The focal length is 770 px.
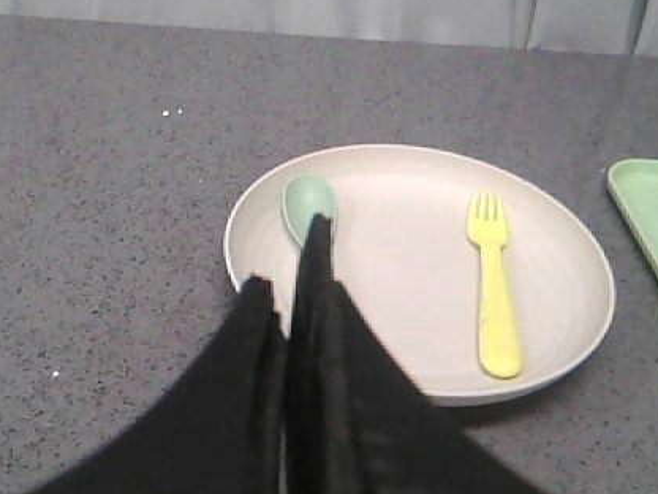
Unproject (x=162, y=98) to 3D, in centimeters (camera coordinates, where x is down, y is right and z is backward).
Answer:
(-12.3, -14.0, -63.7)

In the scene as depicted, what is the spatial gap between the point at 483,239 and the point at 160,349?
212 mm

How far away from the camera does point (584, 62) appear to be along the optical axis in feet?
2.48

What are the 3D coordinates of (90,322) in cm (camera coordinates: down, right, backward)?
(4.1, -13.2, -43.3)

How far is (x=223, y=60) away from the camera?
70.5cm

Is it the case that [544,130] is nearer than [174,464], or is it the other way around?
[174,464]

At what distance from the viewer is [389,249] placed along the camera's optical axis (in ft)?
1.64

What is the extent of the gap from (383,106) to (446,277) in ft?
0.73

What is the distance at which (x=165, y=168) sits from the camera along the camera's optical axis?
55.7cm

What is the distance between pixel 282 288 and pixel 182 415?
0.38 m

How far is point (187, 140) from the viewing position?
590mm

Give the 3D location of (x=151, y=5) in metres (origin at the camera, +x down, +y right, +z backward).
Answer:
(-0.238, -0.176, -0.743)

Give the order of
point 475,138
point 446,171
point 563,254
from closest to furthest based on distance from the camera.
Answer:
point 563,254 < point 446,171 < point 475,138

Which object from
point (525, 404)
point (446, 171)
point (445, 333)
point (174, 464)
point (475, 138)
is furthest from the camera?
point (475, 138)

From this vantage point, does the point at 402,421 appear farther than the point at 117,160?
No

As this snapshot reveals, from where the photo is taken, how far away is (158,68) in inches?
26.80

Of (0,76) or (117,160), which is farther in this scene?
(0,76)

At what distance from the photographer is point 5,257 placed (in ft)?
1.54

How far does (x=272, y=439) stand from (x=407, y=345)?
353mm

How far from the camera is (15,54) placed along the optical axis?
0.68m

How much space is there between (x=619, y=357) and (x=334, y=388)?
396mm

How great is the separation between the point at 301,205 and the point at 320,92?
0.666ft

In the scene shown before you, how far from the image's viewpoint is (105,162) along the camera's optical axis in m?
0.56
